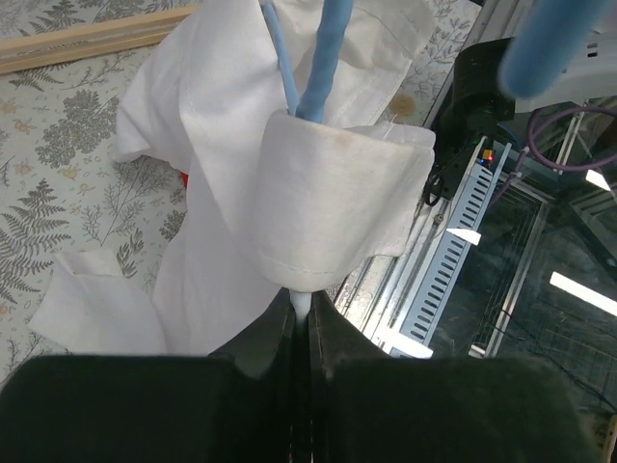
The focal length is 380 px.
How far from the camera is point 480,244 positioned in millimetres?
509

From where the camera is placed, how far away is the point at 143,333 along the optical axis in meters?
0.446

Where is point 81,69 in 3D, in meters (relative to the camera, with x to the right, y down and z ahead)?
(-0.324, -0.235, 0.523)

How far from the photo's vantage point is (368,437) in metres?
0.030

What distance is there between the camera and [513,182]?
0.535m

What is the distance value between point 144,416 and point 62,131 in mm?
589

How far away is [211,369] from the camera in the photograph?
0.033 metres

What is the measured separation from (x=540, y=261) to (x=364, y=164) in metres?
0.512

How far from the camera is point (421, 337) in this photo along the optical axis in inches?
18.60

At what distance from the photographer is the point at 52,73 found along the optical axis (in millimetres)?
518

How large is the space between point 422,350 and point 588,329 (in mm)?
230

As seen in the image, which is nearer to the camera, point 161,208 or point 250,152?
point 250,152

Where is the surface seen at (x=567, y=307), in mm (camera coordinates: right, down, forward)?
(344, 94, 497)

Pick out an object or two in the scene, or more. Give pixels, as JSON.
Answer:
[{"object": "blue hanger", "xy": [328, 58]}]

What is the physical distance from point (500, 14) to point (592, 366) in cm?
54.9

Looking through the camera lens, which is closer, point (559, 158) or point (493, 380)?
point (493, 380)

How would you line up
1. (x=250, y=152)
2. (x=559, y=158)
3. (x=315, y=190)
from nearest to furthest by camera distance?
(x=315, y=190) → (x=250, y=152) → (x=559, y=158)

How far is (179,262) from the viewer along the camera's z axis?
0.462 meters
